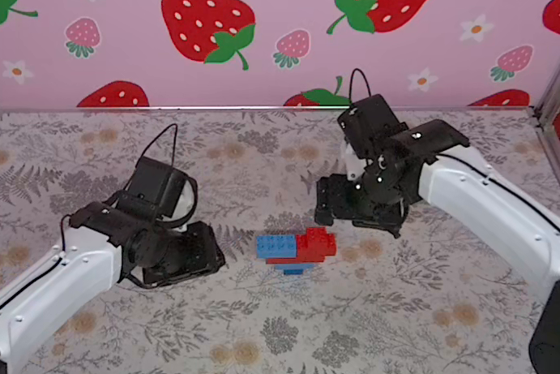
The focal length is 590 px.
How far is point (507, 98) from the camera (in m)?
1.258
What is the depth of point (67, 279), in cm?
54.4
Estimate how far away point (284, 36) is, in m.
1.143
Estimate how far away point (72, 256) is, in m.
0.568
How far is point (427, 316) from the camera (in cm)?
95.0
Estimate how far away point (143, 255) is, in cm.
64.9
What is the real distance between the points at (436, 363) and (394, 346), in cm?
6.6
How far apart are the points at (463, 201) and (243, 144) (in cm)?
63.6
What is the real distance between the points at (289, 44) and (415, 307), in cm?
53.6
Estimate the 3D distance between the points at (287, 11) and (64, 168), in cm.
51.9
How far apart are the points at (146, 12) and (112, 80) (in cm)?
19.7
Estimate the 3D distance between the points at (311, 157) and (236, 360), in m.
0.431
